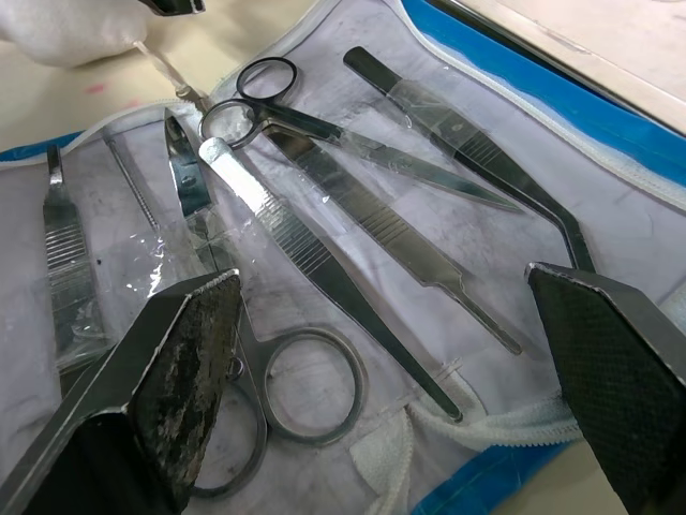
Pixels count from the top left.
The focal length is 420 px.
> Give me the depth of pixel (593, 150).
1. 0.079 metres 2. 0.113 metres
2
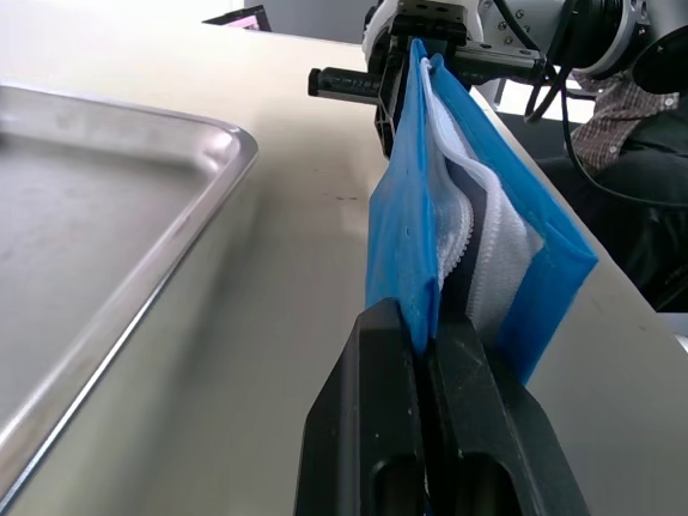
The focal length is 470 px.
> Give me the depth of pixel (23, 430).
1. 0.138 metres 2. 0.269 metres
1
